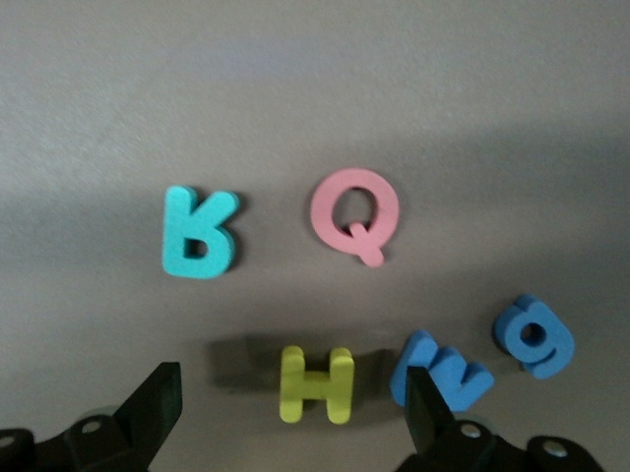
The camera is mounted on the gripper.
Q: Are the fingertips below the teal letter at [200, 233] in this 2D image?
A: Yep.
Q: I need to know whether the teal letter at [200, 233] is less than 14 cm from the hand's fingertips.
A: Yep.
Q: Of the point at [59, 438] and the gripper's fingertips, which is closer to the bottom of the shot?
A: The point at [59, 438].
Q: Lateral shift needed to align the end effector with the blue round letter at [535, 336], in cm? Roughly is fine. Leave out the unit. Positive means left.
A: -10
